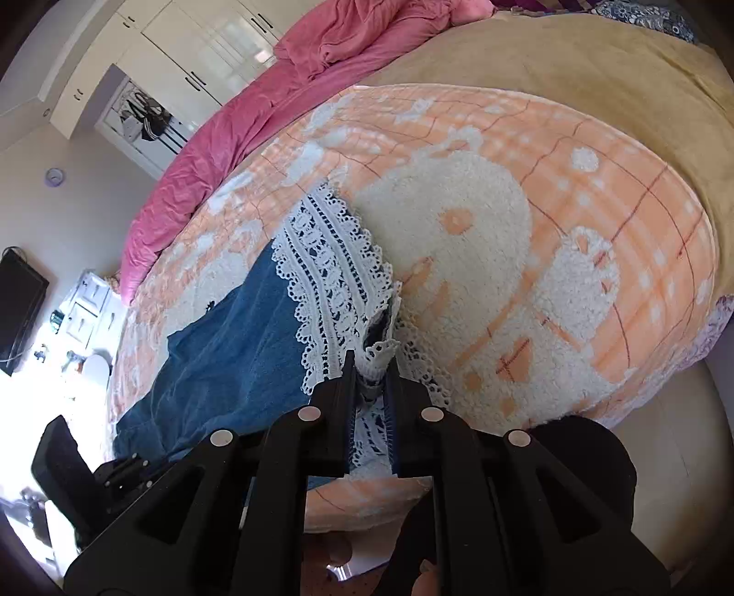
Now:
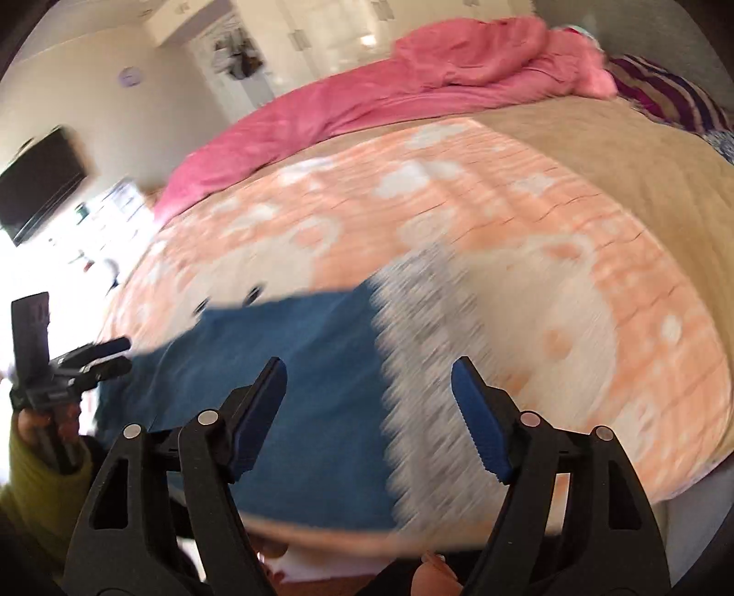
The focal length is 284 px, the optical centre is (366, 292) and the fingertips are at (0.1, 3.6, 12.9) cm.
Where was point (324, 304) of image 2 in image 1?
[245, 282]
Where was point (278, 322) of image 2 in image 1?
[225, 318]
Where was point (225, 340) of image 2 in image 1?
[191, 353]
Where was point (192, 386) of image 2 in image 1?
[179, 404]
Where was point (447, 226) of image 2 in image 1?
[342, 180]
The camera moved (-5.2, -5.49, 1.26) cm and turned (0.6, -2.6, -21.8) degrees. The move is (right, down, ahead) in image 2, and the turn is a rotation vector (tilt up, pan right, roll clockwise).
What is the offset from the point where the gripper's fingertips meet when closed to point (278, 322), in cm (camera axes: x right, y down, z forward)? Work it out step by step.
Match in image 1: (225, 318)
Lens distortion: too large to triangulate
Depth ≈ 27.4 cm
Right of the camera ≈ -8.9 cm
Down from the camera ≈ 3.0 cm
Offset = (right, down, depth) - fingertips = (-8.9, 3.0, 27.4) - (0.1, 3.6, 12.9) = (-9.0, -0.6, 14.5) cm
Is that point where the fingertips would close? no
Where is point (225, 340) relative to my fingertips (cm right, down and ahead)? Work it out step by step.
Match in image 1: (191, 353)
Lens distortion: too large to triangulate
Depth ≈ 27.5 cm
Right of the camera ≈ -15.2 cm
Down from the camera ≈ 5.1 cm
Offset = (right, down, depth) - fingertips = (-15.2, 5.1, 27.5) - (0.1, 3.6, 12.9) = (-15.3, 1.5, 14.6) cm
Is that point where the fingertips would close? no
